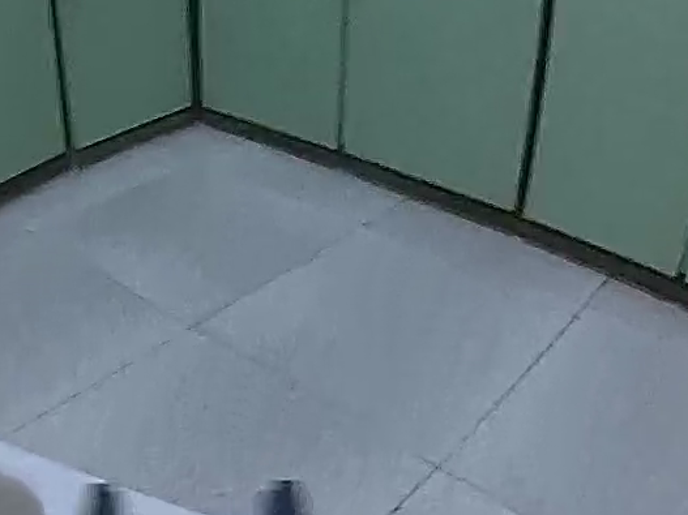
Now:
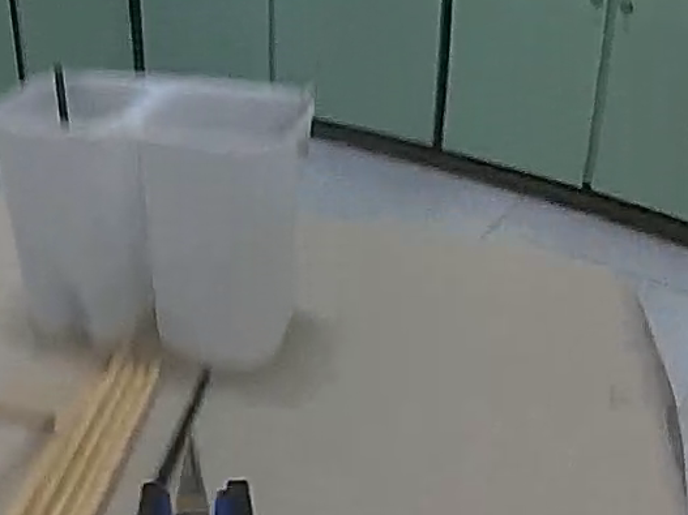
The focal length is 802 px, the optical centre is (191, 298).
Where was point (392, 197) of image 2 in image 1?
[465, 273]
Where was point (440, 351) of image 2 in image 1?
out of view
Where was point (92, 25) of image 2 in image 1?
[144, 46]
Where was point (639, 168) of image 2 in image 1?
out of view
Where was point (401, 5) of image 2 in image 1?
[490, 52]
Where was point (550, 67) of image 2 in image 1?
[654, 139]
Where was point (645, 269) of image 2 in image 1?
out of view
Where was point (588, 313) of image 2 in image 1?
out of view
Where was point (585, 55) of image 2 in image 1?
out of view
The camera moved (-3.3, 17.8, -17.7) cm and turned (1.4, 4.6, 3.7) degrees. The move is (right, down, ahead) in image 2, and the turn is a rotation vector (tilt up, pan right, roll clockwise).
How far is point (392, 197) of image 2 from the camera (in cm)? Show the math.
Same point in image 1: (465, 273)
Lens distortion: too large to triangulate
Estimated depth: about 171.0 cm
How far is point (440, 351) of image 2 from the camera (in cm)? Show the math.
Same point in image 1: out of view, so can't triangulate
Estimated depth: about 39.8 cm
